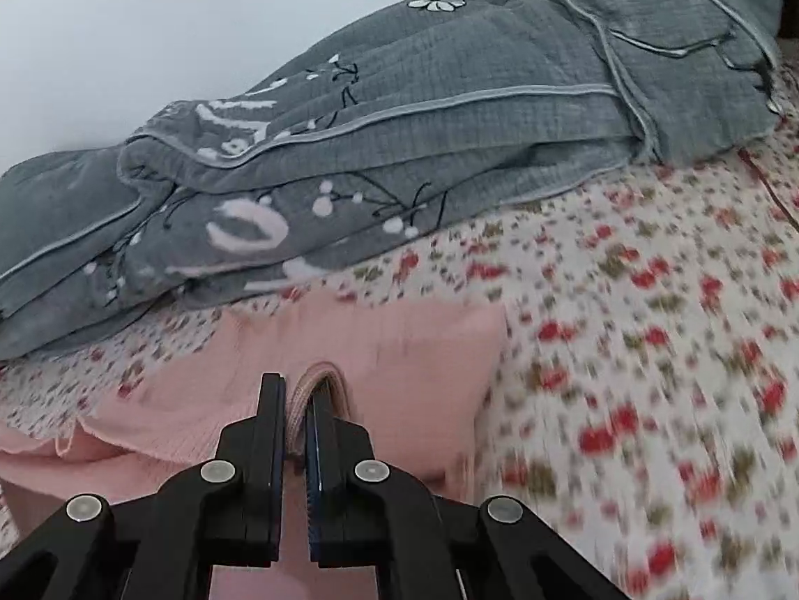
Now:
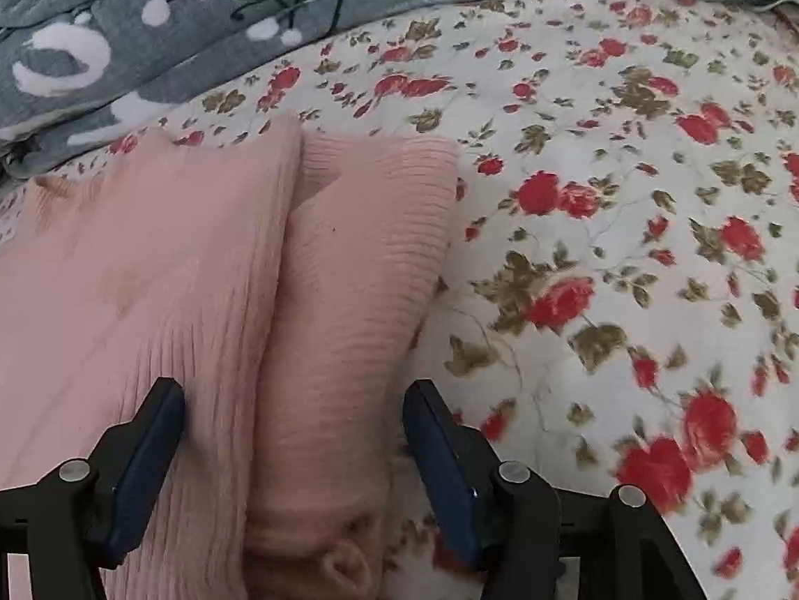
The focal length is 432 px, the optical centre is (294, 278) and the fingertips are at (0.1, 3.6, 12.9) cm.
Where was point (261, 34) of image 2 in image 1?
[393, 229]
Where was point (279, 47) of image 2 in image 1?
[403, 238]
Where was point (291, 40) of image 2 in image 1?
[411, 233]
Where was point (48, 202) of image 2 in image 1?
[241, 329]
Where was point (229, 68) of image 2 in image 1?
[370, 250]
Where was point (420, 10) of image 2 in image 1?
[491, 213]
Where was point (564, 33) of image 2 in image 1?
[576, 225]
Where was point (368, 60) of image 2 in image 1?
[460, 251]
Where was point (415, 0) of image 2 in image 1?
[488, 204]
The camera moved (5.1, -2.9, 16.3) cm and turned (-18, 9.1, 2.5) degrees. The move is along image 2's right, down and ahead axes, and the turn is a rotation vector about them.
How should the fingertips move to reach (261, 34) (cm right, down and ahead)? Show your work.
Match in image 1: (393, 229)
Lens distortion: too large to triangulate
Estimated depth ≈ 26.2 cm
Right of the camera ≈ -2.2 cm
Down from the camera ≈ -16.7 cm
From the fingertips = (right, down, depth) − fingertips = (-2.2, -16.7, 26.2) − (0.1, 3.6, 12.9) = (-2.3, -20.3, 13.3) cm
Would closing now pinch that exact spot? no
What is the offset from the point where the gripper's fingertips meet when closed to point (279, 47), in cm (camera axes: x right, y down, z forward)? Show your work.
Match in image 1: (403, 238)
Lens distortion: too large to triangulate
Estimated depth ≈ 26.3 cm
Right of the camera ≈ -1.0 cm
Down from the camera ≈ -15.7 cm
From the fingertips = (right, down, depth) − fingertips = (-1.0, -15.7, 26.3) − (0.1, 3.6, 12.9) = (-1.1, -19.3, 13.4) cm
Would closing now pinch that exact spot? no
